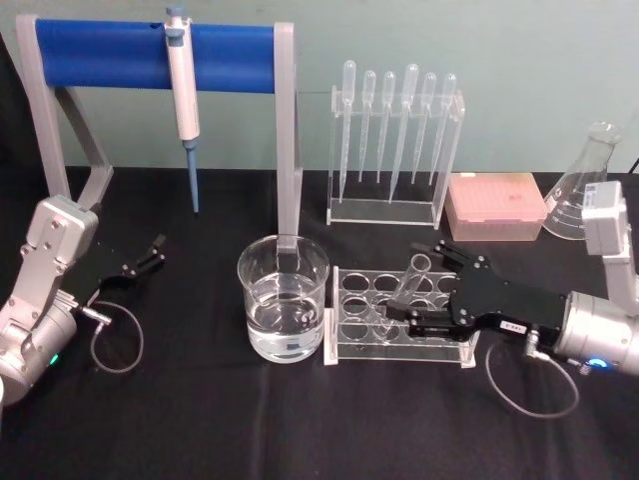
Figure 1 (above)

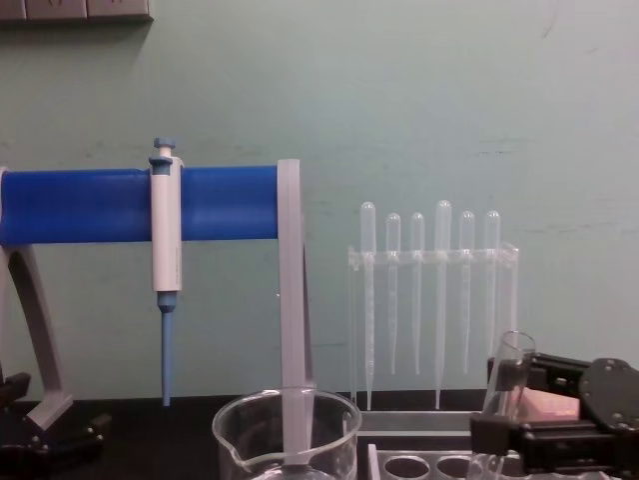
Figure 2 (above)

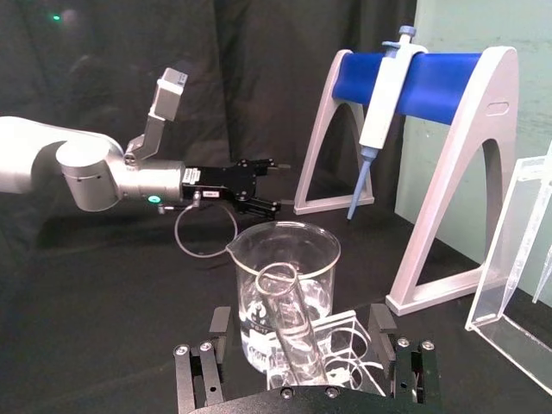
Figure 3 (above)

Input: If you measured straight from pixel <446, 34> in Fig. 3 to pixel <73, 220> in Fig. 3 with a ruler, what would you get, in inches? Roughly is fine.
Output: 35 inches
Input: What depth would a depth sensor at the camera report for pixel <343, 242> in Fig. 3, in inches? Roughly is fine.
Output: 21 inches
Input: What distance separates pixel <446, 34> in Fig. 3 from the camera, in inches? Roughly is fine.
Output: 31 inches
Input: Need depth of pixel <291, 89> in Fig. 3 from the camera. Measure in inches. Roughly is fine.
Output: 34 inches
